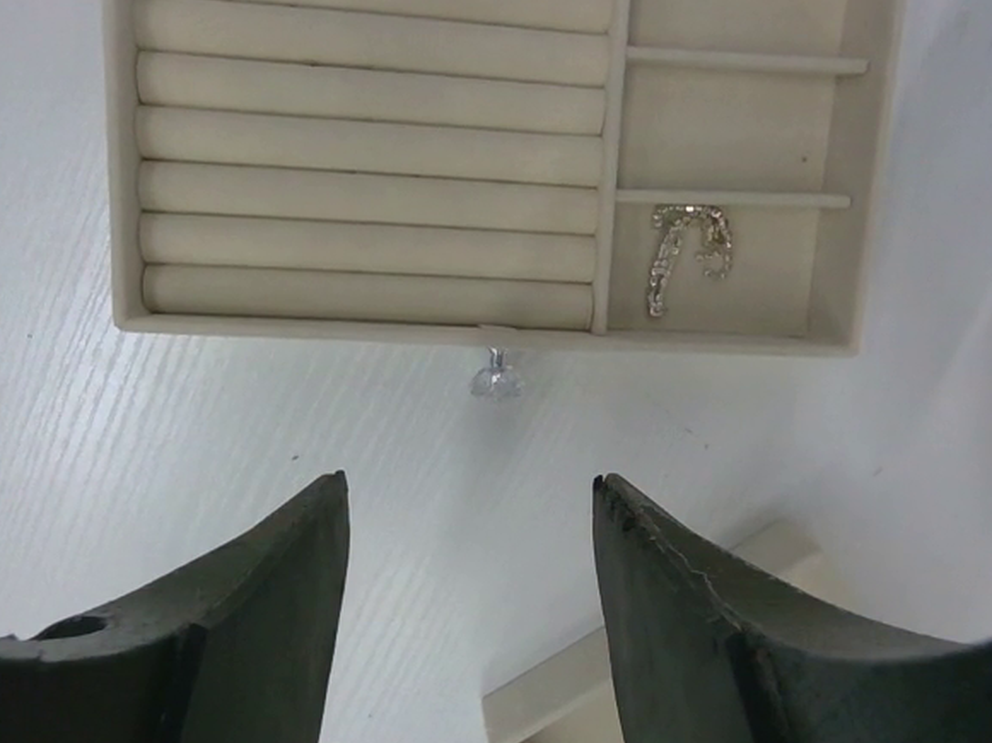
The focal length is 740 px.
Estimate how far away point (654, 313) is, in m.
0.249
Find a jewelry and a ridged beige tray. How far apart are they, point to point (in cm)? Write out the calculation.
Jewelry: at (673, 216), depth ≈ 24.4 cm
Ridged beige tray: at (402, 156), depth ≈ 22.2 cm
Offset in the image plane ≈ 8.8 cm
Depth offset = 24.4 - 22.2 = 2.2 cm
Distance = sqrt(offset in the image plane^2 + depth offset^2) = sqrt(8.8^2 + 2.2^2) = 9.1 cm
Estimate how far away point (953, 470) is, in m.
0.279
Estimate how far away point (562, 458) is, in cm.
26.1
